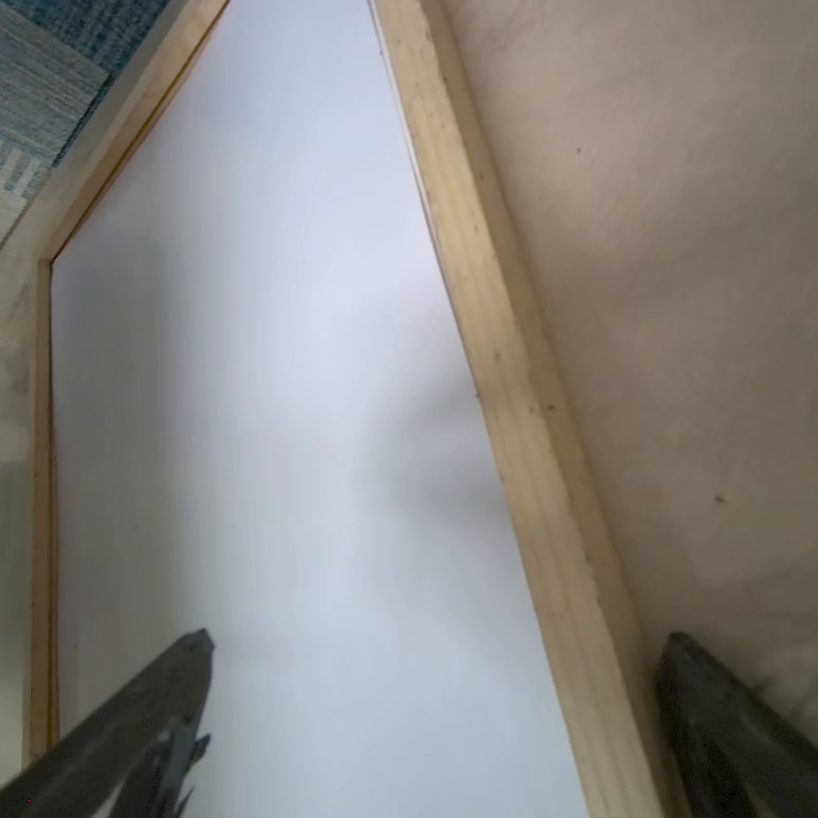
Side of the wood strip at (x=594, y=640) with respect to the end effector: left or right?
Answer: right
